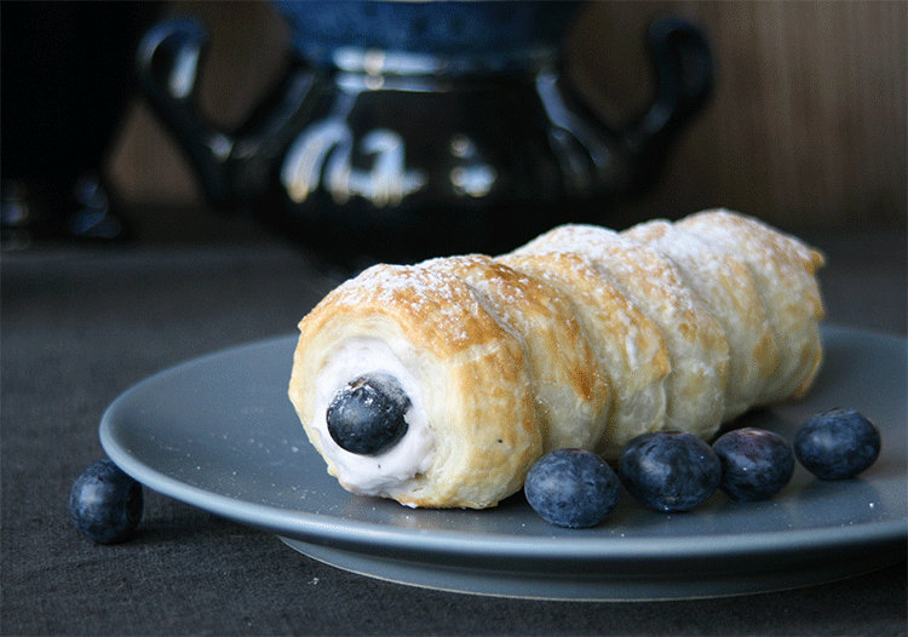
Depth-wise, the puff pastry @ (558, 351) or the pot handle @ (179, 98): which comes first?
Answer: the puff pastry
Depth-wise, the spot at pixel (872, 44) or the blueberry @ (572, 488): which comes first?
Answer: the blueberry @ (572, 488)
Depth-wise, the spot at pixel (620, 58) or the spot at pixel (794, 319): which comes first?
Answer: the spot at pixel (794, 319)
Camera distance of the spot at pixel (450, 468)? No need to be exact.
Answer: 271 mm
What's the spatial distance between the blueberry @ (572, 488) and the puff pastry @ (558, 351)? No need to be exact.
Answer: 33 mm
